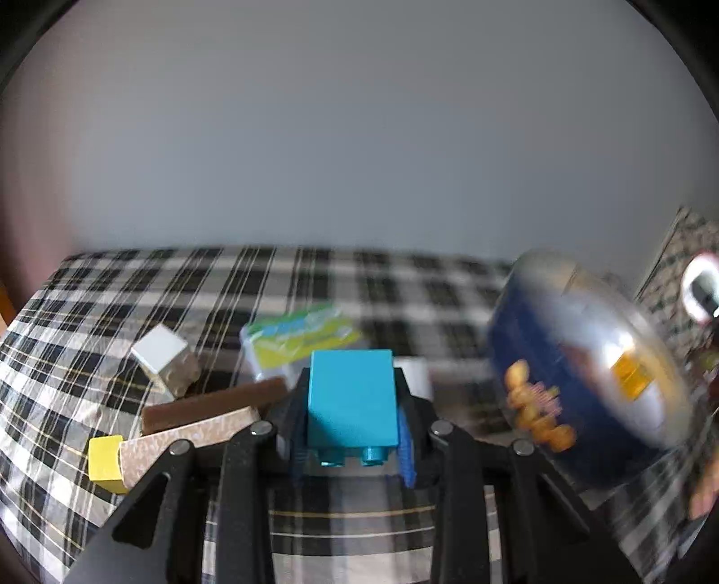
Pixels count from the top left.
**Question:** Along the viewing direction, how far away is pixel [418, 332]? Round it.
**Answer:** It's about 23 centimetres away.

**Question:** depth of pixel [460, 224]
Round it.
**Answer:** About 34 centimetres from the camera.

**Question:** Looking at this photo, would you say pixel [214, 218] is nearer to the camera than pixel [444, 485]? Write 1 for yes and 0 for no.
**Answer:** 0

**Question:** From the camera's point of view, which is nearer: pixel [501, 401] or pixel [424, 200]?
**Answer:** Should be pixel [501, 401].

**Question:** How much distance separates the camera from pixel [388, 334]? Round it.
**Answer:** 22 centimetres, roughly.

